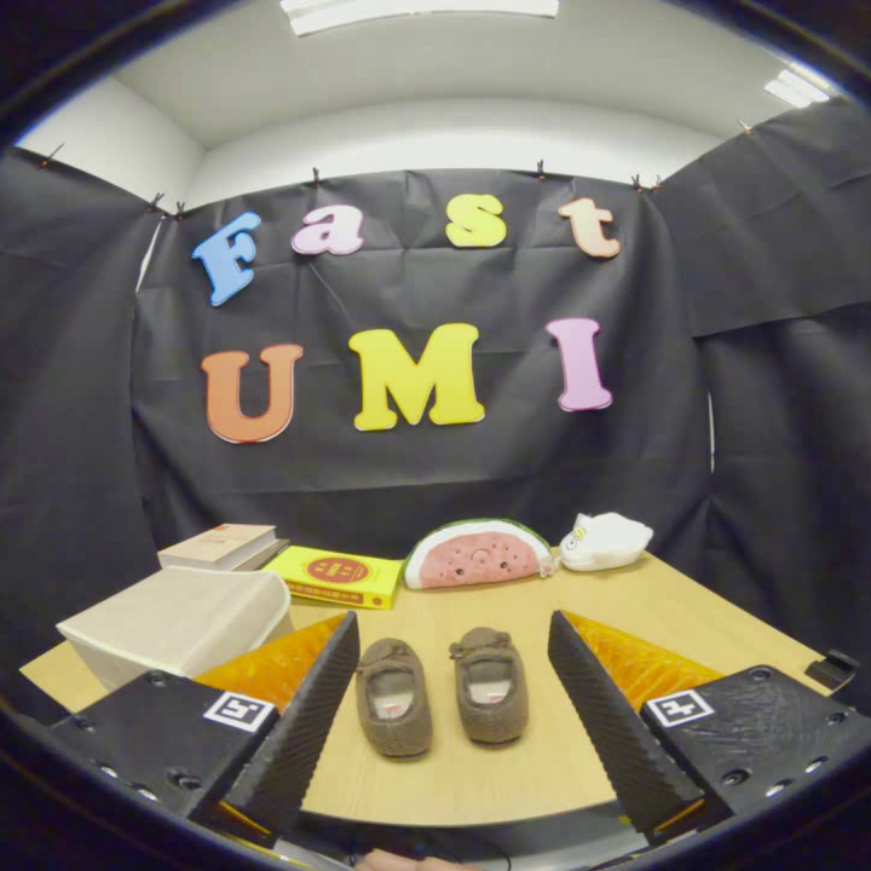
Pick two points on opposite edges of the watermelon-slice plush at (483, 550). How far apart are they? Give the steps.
Physical size: about 28.6 cm
Edges: (406, 559), (547, 544)
Size in the image = sqrt((547 - 406)^2 + (559 - 544)^2) = 142 px
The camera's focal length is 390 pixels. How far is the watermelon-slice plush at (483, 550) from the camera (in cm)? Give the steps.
Distance from the camera = focal length * physical size / size in the image = 390 * 28.6 / 142 = 78.5 cm
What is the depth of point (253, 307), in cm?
105.3
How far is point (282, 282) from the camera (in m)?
1.054
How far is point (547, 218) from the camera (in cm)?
109.8
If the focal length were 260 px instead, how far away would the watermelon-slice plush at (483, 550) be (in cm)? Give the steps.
Distance from the camera = focal length * physical size / size in the image = 260 * 28.6 / 142 = 52.4 cm
